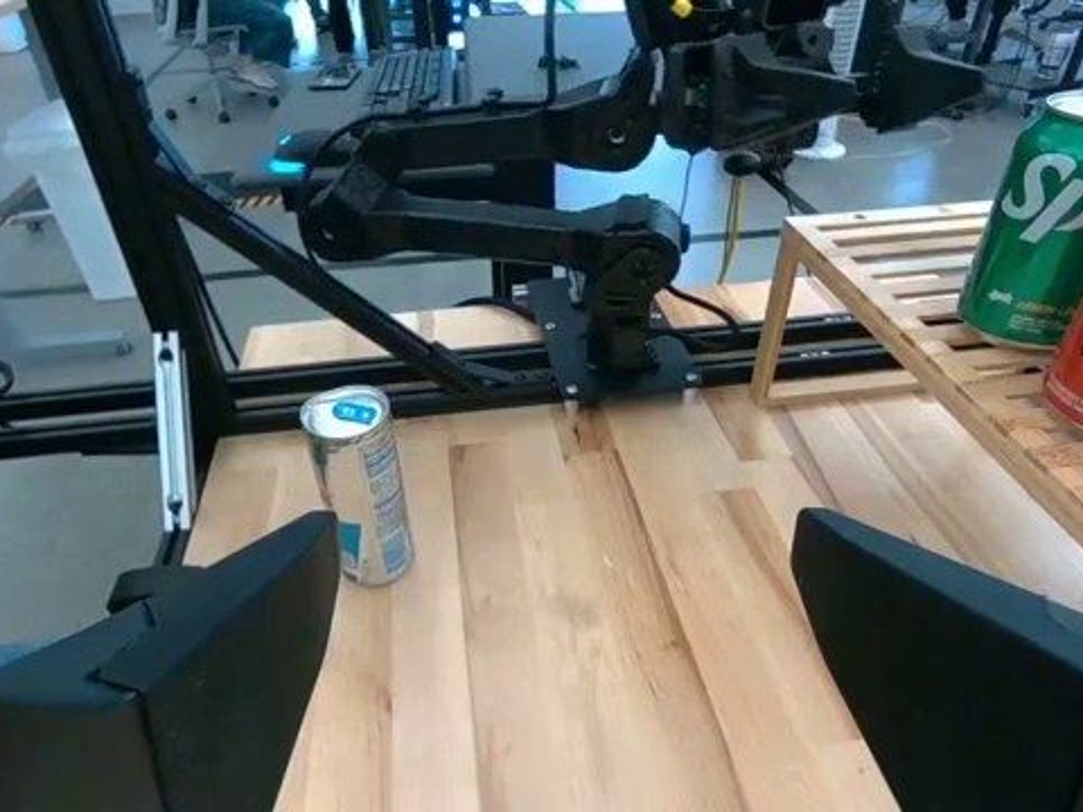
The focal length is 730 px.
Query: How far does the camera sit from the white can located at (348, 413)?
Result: 17 inches.
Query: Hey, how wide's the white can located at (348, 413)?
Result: Just about 2 inches.
